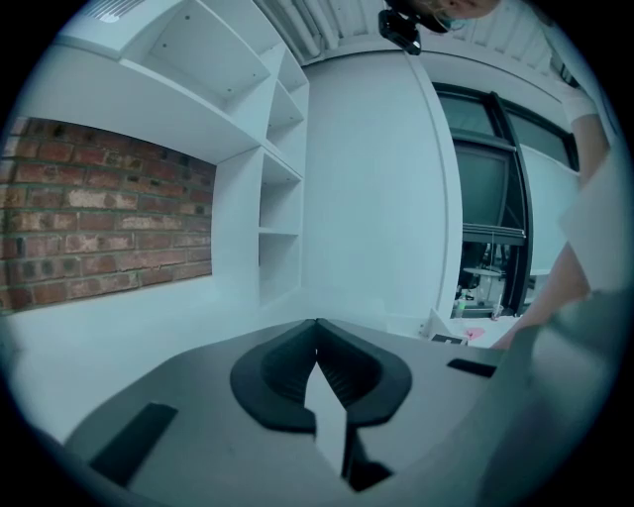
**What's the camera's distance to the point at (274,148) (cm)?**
43.0 cm or so.

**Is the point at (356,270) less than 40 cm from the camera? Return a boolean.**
false

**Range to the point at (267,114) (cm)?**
Looks like 36.8 cm.

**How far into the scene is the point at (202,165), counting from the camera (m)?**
Its depth is about 0.460 m.

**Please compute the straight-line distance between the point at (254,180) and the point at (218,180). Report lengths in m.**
Looks like 0.182 m.

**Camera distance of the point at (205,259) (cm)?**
Roughly 52.7 cm from the viewpoint.

